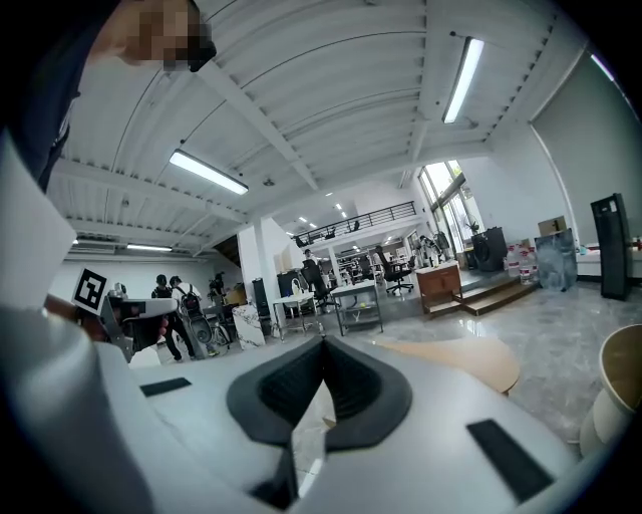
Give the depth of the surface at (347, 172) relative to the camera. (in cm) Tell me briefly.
The z-distance from the camera to the surface at (347, 172) is 257 cm.
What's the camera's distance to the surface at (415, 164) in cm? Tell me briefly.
The surface at (415, 164) sits 223 cm from the camera.
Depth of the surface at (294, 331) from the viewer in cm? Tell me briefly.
The surface at (294, 331) appears at a camera distance of 303 cm.
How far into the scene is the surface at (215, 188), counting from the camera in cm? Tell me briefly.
The estimated depth of the surface at (215, 188) from the camera is 211 cm.
